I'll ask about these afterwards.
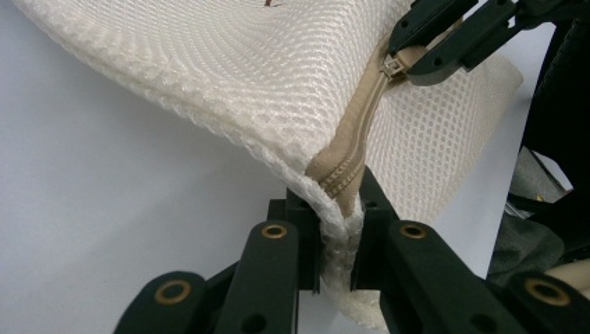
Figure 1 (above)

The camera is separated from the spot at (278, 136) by 8.1 cm.
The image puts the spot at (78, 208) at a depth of 9.8 cm.
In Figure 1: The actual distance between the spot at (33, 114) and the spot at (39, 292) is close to 6.3 cm.
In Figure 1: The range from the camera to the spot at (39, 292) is 8.5 cm.
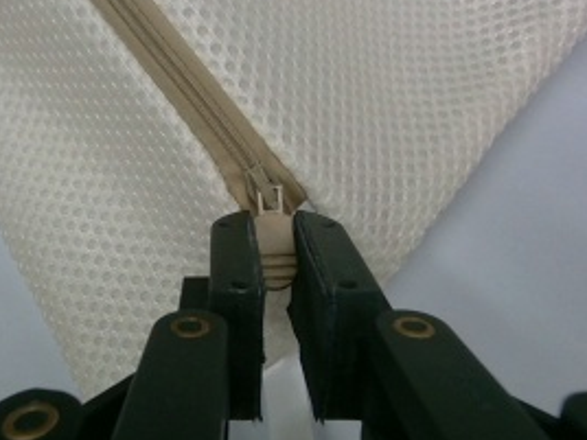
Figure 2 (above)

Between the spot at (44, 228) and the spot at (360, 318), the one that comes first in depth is the spot at (360, 318).
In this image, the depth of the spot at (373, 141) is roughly 11.7 cm.
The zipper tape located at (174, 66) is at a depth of 10.7 cm.
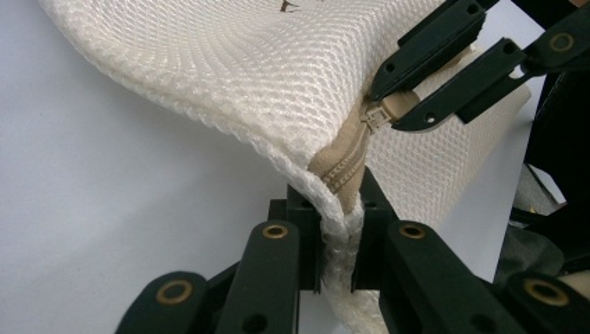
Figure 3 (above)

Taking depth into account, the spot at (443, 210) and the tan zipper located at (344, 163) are 10.1 cm apart.
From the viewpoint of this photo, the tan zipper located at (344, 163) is 8.0 cm away.
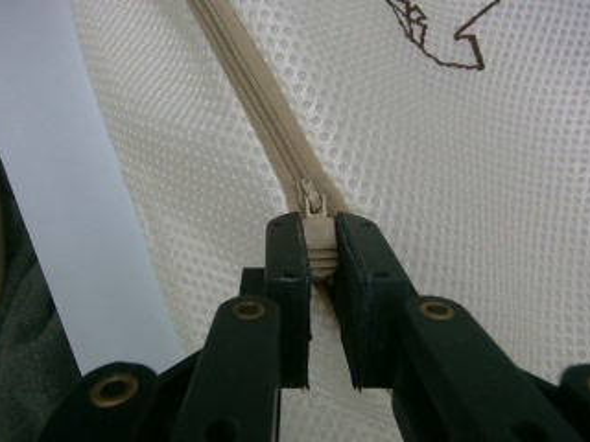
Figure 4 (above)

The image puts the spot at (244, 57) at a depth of 10.9 cm.
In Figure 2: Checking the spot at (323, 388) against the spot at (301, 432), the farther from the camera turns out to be the spot at (301, 432).
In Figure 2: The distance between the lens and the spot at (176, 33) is 10.6 cm.
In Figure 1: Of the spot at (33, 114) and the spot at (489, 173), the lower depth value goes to the spot at (33, 114).
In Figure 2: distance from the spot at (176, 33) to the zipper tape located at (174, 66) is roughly 0.7 cm
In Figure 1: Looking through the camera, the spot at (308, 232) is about 7.9 cm away.
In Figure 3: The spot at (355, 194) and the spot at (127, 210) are 7.5 cm apart.
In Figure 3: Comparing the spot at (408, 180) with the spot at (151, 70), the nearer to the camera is the spot at (151, 70).
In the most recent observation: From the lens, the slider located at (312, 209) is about 10.0 cm away.
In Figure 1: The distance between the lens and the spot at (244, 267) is 5.7 cm.
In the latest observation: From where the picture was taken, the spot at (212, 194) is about 11.4 cm away.
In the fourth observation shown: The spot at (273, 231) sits 8.9 cm from the camera.
